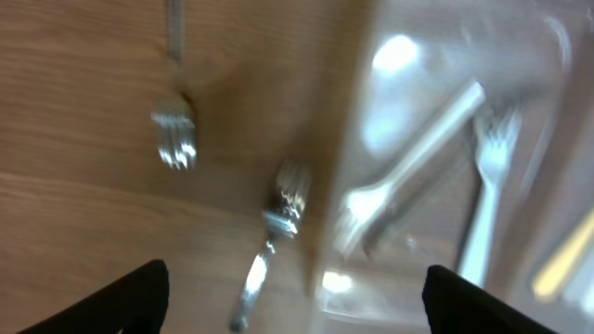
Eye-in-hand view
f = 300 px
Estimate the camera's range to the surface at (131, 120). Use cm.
24.3
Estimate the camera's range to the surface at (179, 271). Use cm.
27.9
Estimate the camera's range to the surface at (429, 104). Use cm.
23.8
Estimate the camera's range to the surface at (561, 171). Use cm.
25.1
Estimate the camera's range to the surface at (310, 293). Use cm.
28.5
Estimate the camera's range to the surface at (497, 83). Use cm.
23.4
